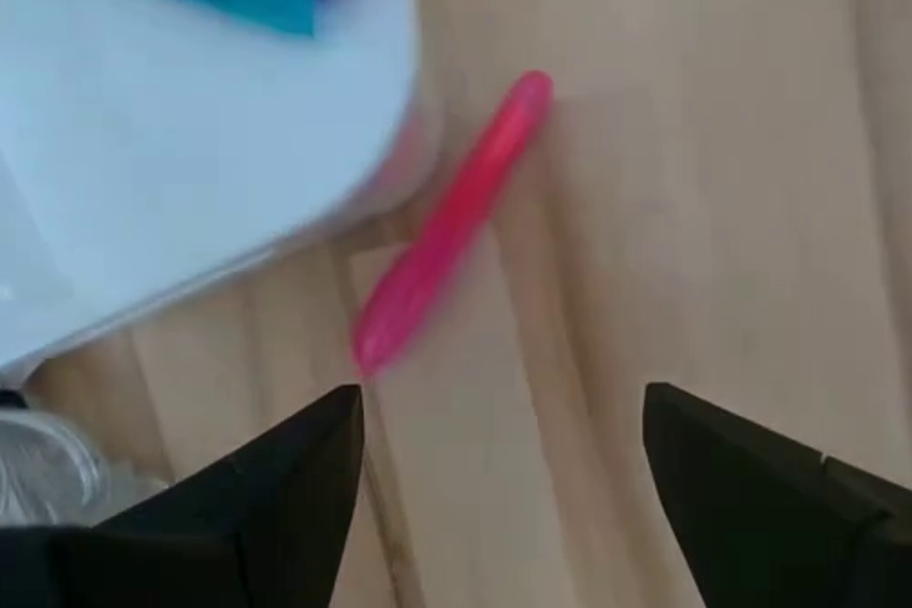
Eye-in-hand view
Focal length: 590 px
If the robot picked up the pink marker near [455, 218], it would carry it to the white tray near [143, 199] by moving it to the left in the frame.
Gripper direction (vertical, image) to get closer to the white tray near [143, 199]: up.
